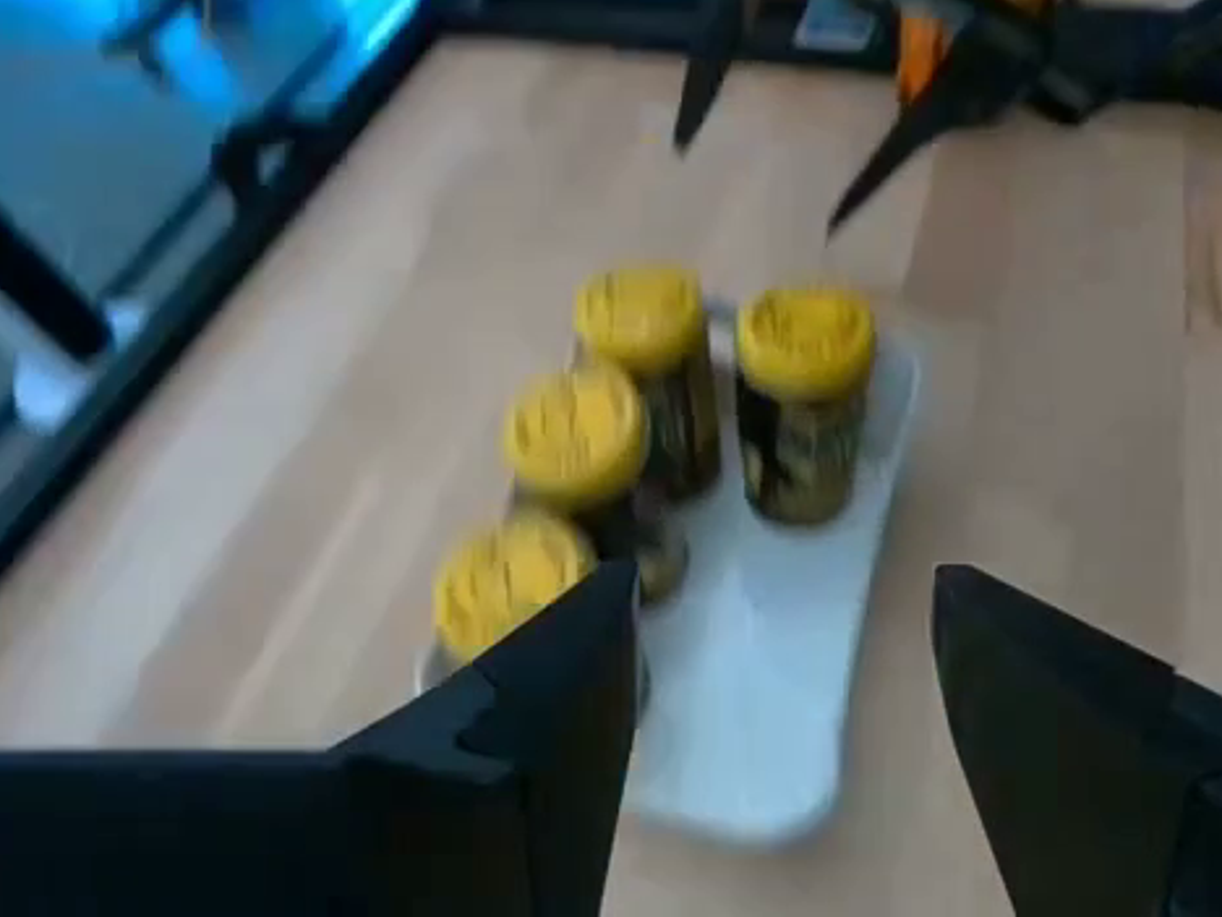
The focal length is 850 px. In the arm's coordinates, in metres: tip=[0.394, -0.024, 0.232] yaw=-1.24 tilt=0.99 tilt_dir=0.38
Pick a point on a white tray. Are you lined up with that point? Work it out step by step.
White tray: pixel (753, 638)
Going straight down, the gripper lands at: (770, 904)
Error right in the image ≈ -0.002 m
Error up in the image ≈ 0.097 m
Image right, in the arm's axes = (cos(yaw), sin(yaw)) = (cos(-1.24), sin(-1.24)) = (0.325, -0.946)
Image up, in the arm's axes = (-sin(yaw), cos(yaw)) = (0.946, 0.325)
Move = error right * image right + error up * image up = -0.002 * (0.325, -0.946) + 0.097 * (0.946, 0.325) = (0.091, 0.033) m
New position = tip + move = (0.394, -0.024) + (0.091, 0.033) = (0.485, 0.009) m
Distance to move = sqrt(0.091^2 + 0.033^2) = 0.097 m
Lined up (within 0.02 m)? 0.097 >= 0.02, so no
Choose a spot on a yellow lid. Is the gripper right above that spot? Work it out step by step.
Yellow lid: pixel (515, 565)
Going straight down, the gripper lands at: (770, 904)
Error right in the image ≈ -0.073 m
Error up in the image ≈ 0.075 m
Image right, in the arm's axes = (cos(yaw), sin(yaw)) = (cos(-1.24), sin(-1.24)) = (0.325, -0.946)
Image up, in the arm's axes = (-sin(yaw), cos(yaw)) = (0.946, 0.325)
Move = error right * image right + error up * image up = -0.073 * (0.325, -0.946) + 0.075 * (0.946, 0.325) = (0.047, 0.093) m
New position = tip + move = (0.394, -0.024) + (0.047, 0.093) = (0.441, 0.069) m
Distance to move = sqrt(0.047^2 + 0.093^2) = 0.104 m
Lined up (within 0.02 m)? 0.104 >= 0.02, so no
